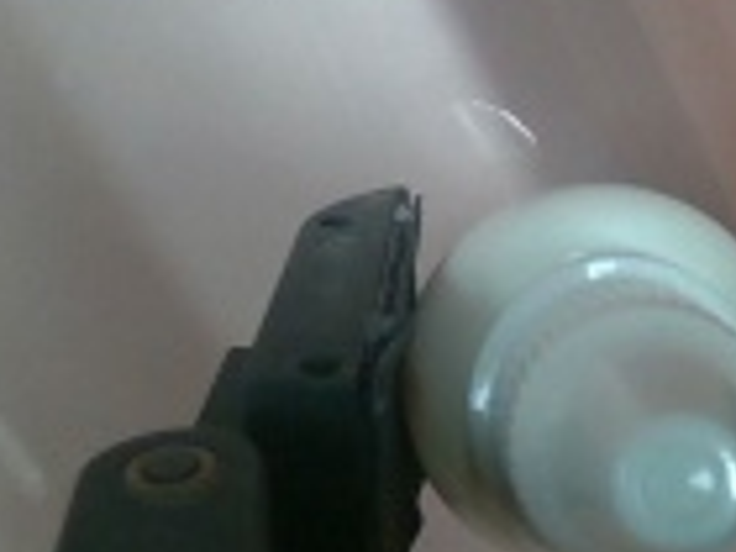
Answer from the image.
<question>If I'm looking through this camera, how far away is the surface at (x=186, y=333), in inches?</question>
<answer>6.2 in</answer>
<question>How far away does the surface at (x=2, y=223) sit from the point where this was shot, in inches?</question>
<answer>6.1 in</answer>
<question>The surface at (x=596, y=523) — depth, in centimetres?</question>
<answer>7.7 cm</answer>
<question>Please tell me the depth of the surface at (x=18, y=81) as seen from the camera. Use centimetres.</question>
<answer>15.1 cm</answer>
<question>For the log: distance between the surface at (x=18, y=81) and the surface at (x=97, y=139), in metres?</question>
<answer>0.012 m</answer>
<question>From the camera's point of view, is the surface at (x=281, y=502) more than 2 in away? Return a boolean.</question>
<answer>true</answer>
